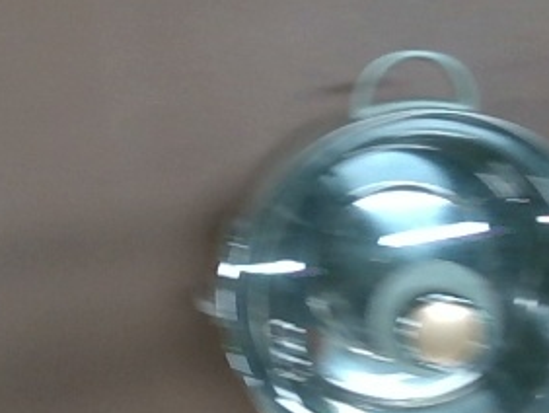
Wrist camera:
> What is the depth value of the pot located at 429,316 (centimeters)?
41.2 cm
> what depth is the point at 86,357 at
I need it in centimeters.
59.5 cm
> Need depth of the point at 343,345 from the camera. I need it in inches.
20.3 in
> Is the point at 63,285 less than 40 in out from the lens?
yes
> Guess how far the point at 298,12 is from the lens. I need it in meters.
0.564 m
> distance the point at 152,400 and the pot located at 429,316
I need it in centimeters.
27.7 cm
